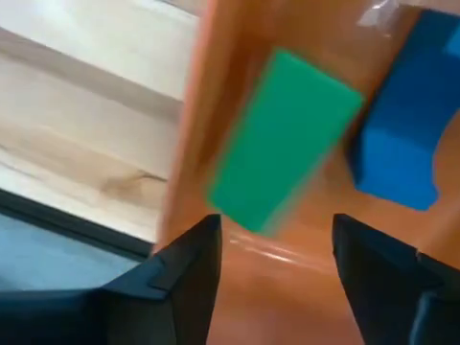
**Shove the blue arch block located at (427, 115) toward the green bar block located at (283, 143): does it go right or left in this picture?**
left

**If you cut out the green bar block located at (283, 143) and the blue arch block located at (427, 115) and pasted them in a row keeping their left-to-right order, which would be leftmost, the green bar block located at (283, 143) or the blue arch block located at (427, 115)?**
the green bar block

